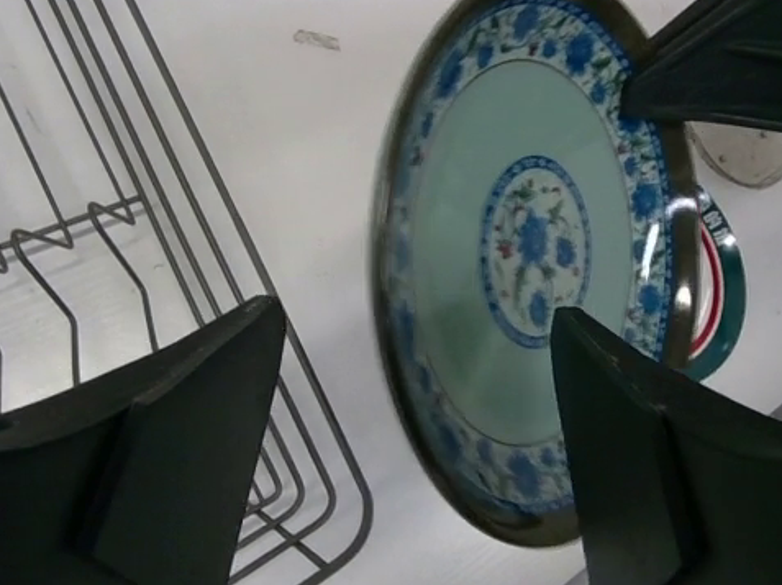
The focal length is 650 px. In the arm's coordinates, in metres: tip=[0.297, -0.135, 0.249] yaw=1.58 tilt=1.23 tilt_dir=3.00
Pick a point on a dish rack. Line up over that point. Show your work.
Dish rack: at (84, 236)
Where the gripper would land: (263, 396)
Gap right in the image ≈ -0.102 m
Gap up in the image ≈ 0.079 m
Image right, in the arm's axes = (cos(yaw), sin(yaw)) = (cos(1.58), sin(1.58)) = (-0.009, 1.000)
Image up, in the arm's axes = (-sin(yaw), cos(yaw)) = (-1.000, -0.009)
Move = gap right × image right + gap up × image up = -0.102 × (-0.009, 1.000) + 0.079 × (-1.000, -0.009) = (-0.078, -0.103) m
Target = tip + move = (0.297, -0.135) + (-0.078, -0.103) = (0.219, -0.238) m
Length of the move = √((-0.078)² + (-0.103)²) = 0.129 m
Already lined up (within 0.02 m)? 0.129 ≥ 0.02, so no
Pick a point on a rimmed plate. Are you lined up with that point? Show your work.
Rimmed plate: at (525, 204)
Where the gripper would land: (263, 396)
Gap right in the image ≈ 0.041 m
Gap up in the image ≈ 0.041 m
Image right, in the arm's axes = (cos(yaw), sin(yaw)) = (cos(1.58), sin(1.58)) = (-0.009, 1.000)
Image up, in the arm's axes = (-sin(yaw), cos(yaw)) = (-1.000, -0.009)
Move = gap right × image right + gap up × image up = 0.041 × (-0.009, 1.000) + 0.041 × (-1.000, -0.009) = (-0.041, 0.041) m
Target = tip + move = (0.297, -0.135) + (-0.041, 0.041) = (0.256, -0.094) m
Length of the move = √((-0.041)² + 0.041²) = 0.058 m
Lined up (within 0.02 m)? 0.058 ≥ 0.02, so no
